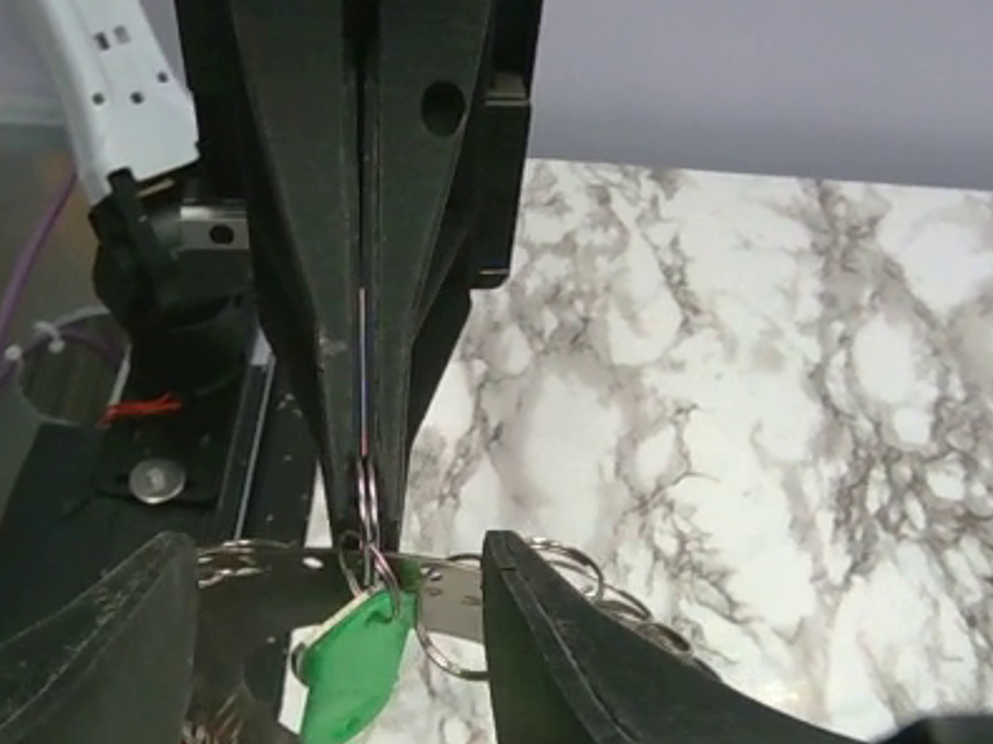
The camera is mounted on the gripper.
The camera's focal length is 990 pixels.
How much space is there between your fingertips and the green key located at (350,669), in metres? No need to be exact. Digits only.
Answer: 0.03
